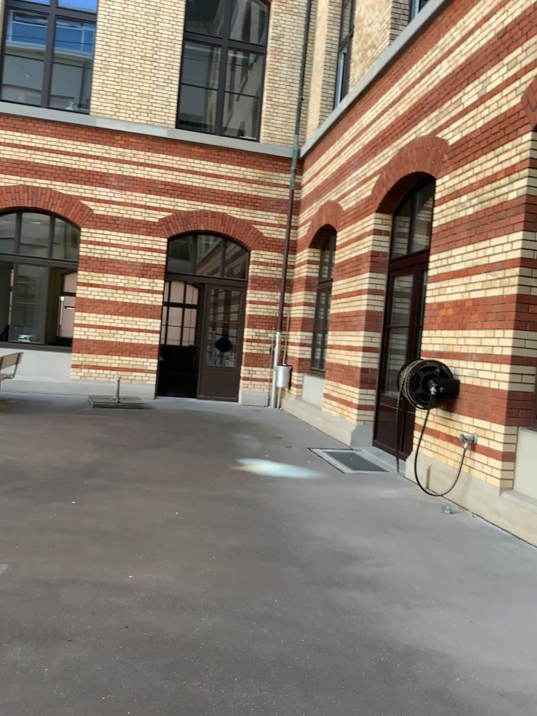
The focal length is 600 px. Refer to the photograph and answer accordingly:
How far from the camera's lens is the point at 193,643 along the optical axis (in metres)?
2.63

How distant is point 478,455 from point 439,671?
271 centimetres

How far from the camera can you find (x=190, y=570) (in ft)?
11.2

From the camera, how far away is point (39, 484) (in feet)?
16.2

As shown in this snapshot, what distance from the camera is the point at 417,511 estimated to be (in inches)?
187

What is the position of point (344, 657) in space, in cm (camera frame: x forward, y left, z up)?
(258, -32, -131)

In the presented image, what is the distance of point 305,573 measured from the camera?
11.4 feet

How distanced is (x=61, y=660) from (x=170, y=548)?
1.33 m

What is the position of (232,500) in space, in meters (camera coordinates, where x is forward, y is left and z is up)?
(4.86, 0.31, -1.18)

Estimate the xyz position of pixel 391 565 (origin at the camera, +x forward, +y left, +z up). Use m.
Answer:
(3.68, -0.75, -1.29)

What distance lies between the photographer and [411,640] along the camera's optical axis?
277 centimetres

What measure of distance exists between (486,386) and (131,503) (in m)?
3.04

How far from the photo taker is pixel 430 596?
3268 millimetres

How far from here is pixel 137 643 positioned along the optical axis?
2.60 metres

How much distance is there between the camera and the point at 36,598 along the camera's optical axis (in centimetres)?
295
